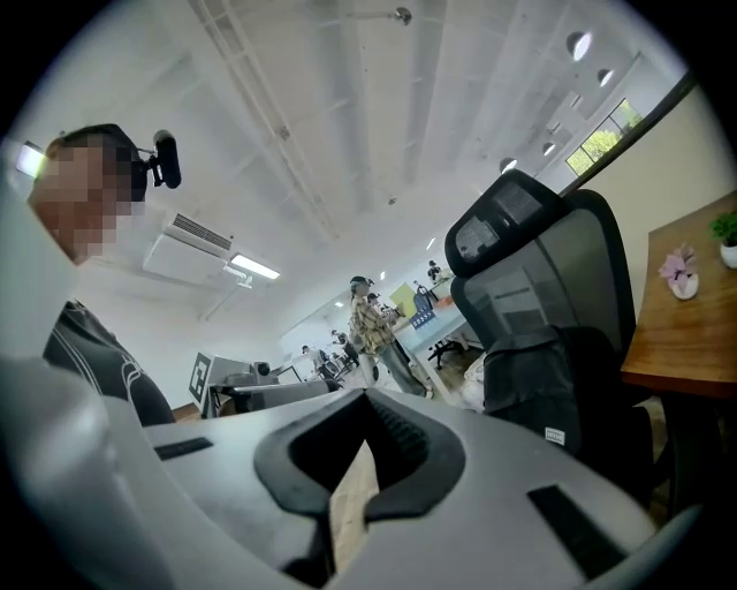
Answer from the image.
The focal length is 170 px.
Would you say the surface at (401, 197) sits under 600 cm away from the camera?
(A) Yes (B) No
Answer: A
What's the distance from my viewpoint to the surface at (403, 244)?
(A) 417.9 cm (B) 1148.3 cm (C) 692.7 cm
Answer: A
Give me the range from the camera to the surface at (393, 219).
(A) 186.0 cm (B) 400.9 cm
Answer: B
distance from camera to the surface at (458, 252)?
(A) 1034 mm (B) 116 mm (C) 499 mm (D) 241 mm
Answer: C
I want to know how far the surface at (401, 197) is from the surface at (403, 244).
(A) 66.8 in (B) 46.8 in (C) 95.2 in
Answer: B
